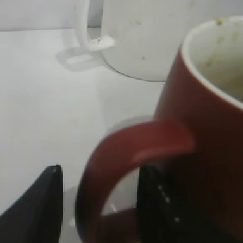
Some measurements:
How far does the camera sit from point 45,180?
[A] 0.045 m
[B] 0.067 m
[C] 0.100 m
C
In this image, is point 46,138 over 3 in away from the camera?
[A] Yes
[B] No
A
